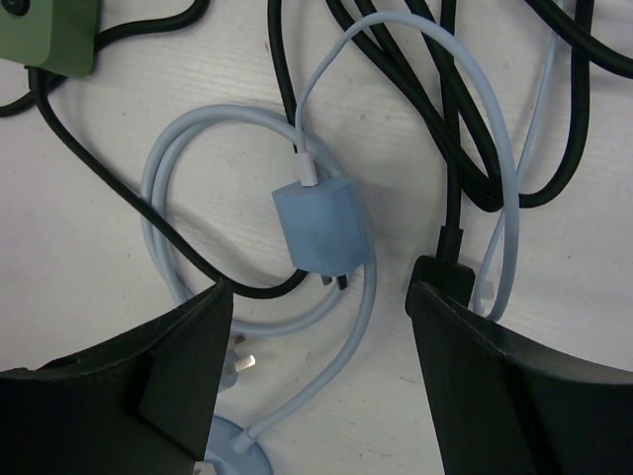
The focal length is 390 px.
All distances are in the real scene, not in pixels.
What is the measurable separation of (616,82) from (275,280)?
204 mm

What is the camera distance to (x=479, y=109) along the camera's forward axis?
195 mm

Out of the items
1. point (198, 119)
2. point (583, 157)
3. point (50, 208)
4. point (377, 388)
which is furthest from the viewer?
point (50, 208)

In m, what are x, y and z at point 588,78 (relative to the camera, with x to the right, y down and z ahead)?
(0.117, -0.073, 0.170)

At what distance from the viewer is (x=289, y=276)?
23.9cm

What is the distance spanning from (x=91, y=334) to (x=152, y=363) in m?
0.250

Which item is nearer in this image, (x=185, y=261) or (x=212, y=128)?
(x=212, y=128)

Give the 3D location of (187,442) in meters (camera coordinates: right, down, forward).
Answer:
(-0.036, 0.052, 0.100)

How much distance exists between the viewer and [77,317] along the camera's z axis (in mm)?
284

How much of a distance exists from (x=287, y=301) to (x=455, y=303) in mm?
141

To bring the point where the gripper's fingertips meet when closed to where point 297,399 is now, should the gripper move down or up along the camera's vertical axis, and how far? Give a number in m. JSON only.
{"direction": "down", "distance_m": 0.076}

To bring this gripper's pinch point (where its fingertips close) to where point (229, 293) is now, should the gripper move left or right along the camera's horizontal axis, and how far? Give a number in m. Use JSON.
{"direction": "left", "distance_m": 0.034}

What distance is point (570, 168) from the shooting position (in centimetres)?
17.0

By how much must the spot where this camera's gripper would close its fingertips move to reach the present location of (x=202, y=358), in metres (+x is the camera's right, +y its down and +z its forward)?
(-0.034, 0.015, -0.037)

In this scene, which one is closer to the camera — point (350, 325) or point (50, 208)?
point (350, 325)

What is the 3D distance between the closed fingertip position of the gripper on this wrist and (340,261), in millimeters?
39

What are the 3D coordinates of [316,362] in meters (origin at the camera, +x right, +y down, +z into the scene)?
(-0.005, 0.076, 0.249)

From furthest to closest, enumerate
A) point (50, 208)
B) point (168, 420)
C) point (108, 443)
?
1. point (50, 208)
2. point (168, 420)
3. point (108, 443)

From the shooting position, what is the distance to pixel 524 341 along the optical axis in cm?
8.9

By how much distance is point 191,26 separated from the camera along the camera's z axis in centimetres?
21.7

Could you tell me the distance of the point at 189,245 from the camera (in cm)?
23.0

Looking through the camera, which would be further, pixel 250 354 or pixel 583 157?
pixel 250 354

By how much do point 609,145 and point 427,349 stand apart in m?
0.148

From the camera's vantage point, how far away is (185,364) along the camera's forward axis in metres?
0.099

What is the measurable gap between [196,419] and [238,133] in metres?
0.164

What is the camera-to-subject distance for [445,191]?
0.683 ft

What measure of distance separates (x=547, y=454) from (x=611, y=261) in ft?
0.583
